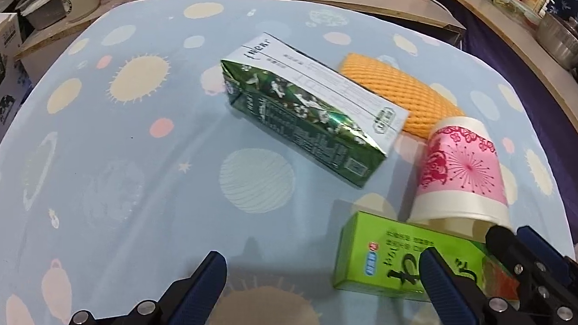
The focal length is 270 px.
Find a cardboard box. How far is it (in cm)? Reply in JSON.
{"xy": [345, 125], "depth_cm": 14.6}
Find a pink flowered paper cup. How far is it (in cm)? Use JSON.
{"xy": [460, 195], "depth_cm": 13.6}
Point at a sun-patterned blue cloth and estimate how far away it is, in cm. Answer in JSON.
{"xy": [126, 168], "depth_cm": 14.8}
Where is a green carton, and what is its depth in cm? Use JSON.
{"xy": [378, 254], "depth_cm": 12.9}
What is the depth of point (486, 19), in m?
0.455
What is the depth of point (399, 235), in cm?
13.7
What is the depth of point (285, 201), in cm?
16.2
